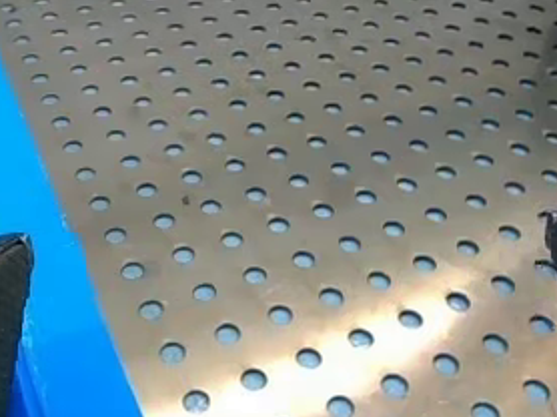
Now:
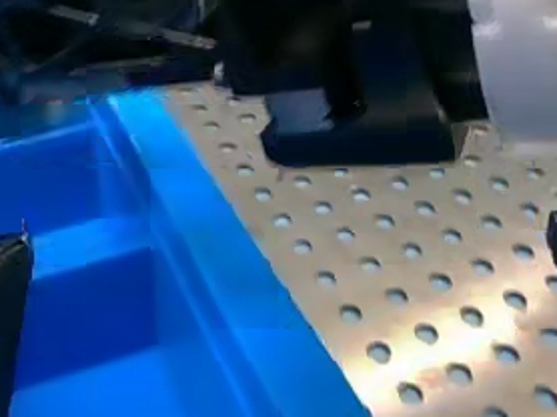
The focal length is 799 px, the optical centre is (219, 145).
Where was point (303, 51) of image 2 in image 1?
moved
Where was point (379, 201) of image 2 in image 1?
[294, 220]
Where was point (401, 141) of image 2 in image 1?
moved
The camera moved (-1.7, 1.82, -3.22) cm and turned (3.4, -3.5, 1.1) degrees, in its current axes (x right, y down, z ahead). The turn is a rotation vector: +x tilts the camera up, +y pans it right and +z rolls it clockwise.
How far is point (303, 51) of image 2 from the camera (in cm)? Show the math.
In image 1: it moved, so can't triangulate
Estimated depth ≈ 10.3 cm
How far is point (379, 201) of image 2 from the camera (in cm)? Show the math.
In image 1: (294, 220)
Lens distortion: small
With the camera's turn undone = (294, 220) rotated by (-3.4, 3.5, -1.1) degrees = (346, 267)
Shift in y = 267 - 201 = 66 px
Pixels from centre = 267 - 145 = 122 px
Depth = (focal length · move down - pixels from centre · move ahead) / shift = (799 · 1.82 - 122 · (-3.22)) / 66 = (1454.18 - (-392.84)) / 66 = 1847.02 / 66 = 28.0 cm
